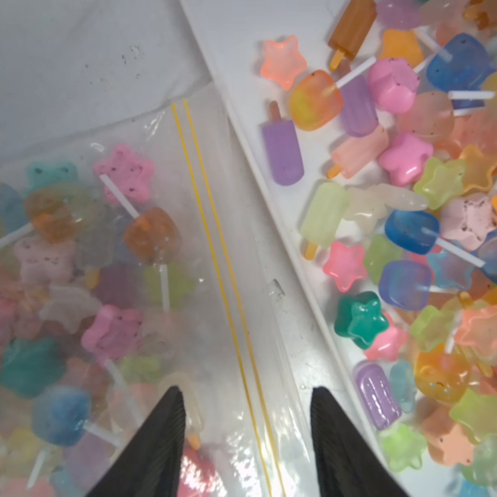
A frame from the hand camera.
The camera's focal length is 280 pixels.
To get my fingers lined up with the ziploc bag at (27,347), which way and how far do I move sideways in centimetres? Don't use digits. -> left by nine centimetres
Need the vertical delta between the gripper's pointing axis and the yellow zip strip at (215,257) in gripper coordinates. In centimetres, please. Don't use digits. -> up by two centimetres
I need to line up with the yellow zip strip at (215,257). How far sideways in centimetres? Don't use digits. -> left by two centimetres
Suppose you drive the end effector forward by 10 centimetres. Would you still come up short of the yellow zip strip at (215,257)? -> no
gripper pushed 4.2 centimetres where it points... still short of the ziploc bag at (27,347)? -> no
